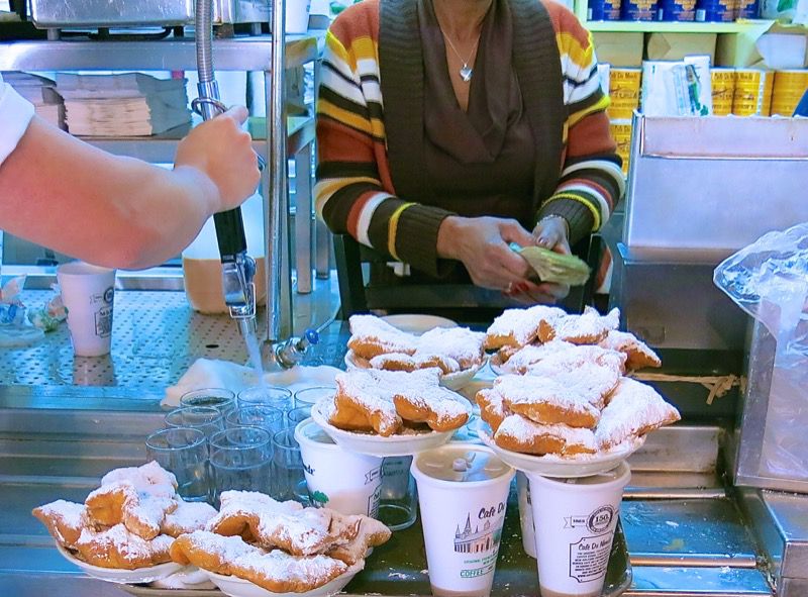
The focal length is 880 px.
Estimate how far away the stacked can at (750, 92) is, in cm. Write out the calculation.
Edge pixels: (752, 68), (752, 116)
Real size ≈ 14.8 cm
Size in pixels = 116 − 68 = 48 px
Distance = focal length × real size / size in pixels = 880 × 14.8 / 48 = 271.3 cm
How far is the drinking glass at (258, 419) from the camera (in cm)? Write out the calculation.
Edge pixels: (226, 416), (284, 425)
Real size ≈ 7.0 cm
Size in pixels = √((284 − 226)² + (425 − 416)²) = 59 px
Distance = focal length × real size / size in pixels = 880 × 7.0 / 59 = 104.4 cm
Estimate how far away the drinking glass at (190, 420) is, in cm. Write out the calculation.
Edge pixels: (164, 419), (224, 426)
Real size ≈ 7.1 cm
Size in pixels = √((224 − 164)² + (426 − 419)²) = 60 px
Distance = focal length × real size / size in pixels = 880 × 7.1 / 60 = 104.1 cm
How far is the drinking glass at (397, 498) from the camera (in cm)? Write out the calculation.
Edge pixels: (398, 457), (397, 531)
Real size ≈ 8.3 cm
Size in pixels = √((398 − 397)² + (531 − 457)²) = 74 px
Distance = focal length × real size / size in pixels = 880 × 8.3 / 74 = 98.7 cm
